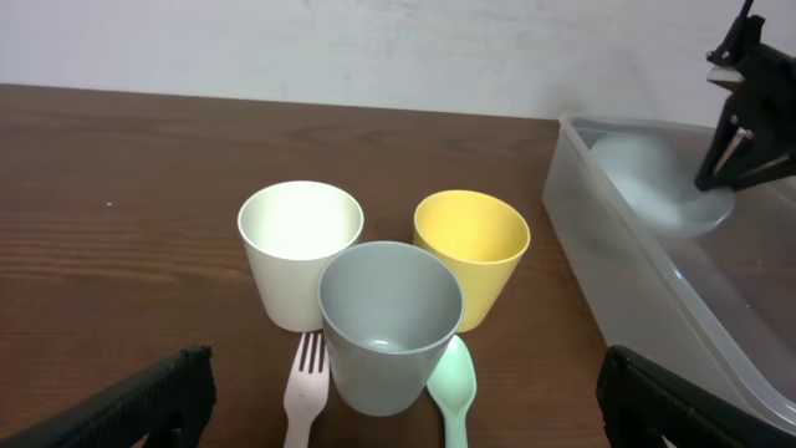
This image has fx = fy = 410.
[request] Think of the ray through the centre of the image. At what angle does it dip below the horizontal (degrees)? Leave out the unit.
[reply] 38
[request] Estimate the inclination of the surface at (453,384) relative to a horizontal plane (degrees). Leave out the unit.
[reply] 5
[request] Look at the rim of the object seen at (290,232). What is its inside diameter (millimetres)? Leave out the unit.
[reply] 70
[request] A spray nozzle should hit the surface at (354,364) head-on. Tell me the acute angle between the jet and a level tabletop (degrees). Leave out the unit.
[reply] 7
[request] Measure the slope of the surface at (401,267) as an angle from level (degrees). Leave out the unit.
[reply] 79
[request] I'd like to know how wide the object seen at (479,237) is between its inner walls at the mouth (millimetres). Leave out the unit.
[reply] 69
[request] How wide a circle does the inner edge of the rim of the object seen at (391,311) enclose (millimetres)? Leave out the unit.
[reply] 68
